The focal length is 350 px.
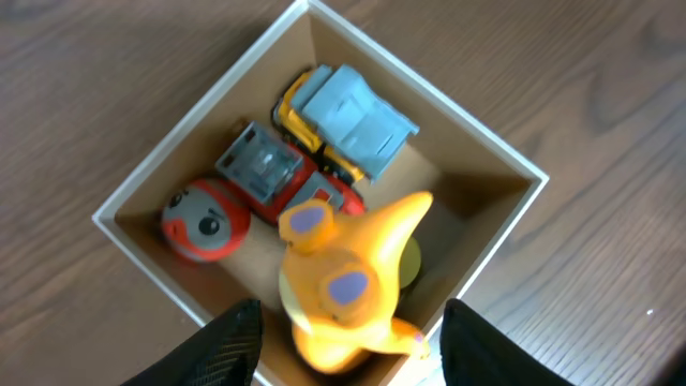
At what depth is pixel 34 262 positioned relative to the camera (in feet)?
0.941

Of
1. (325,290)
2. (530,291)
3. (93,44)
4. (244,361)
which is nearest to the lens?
(244,361)

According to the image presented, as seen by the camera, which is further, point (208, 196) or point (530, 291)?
point (530, 291)

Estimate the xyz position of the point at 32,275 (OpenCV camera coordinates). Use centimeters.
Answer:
(-25.9, 6.8, 28.5)

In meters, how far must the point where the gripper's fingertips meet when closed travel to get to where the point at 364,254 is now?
0.061

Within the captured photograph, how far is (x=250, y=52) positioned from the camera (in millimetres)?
210

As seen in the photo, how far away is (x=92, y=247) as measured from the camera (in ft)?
0.948

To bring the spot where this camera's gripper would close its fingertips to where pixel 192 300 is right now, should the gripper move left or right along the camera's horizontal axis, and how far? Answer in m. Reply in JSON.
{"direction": "left", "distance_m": 0.085}

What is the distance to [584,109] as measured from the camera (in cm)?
31.1

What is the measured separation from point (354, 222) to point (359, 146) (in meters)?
0.086

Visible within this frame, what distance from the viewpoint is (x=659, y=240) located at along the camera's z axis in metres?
0.293

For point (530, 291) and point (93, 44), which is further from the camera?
point (93, 44)

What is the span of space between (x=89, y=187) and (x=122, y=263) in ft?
0.240

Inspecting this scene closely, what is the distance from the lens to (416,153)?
0.981 feet

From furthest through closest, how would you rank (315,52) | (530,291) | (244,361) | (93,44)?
(93,44), (530,291), (315,52), (244,361)

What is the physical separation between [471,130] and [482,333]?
0.156 metres

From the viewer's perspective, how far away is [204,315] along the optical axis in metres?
0.191

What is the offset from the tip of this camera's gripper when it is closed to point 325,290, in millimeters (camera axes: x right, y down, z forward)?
(-8, 9, 57)

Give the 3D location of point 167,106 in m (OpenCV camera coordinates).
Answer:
(-0.158, -0.077, 0.308)

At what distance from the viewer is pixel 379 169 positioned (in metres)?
0.235

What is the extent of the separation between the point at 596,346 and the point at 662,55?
0.272 meters

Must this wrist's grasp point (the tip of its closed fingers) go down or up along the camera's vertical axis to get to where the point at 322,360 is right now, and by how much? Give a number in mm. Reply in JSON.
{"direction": "down", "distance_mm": 59}

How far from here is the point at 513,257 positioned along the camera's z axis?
28.9 centimetres

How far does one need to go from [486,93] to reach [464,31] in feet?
0.209

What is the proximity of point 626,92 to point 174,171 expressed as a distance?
1.262 feet

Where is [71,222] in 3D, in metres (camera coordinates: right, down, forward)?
(-0.232, 0.025, 0.292)
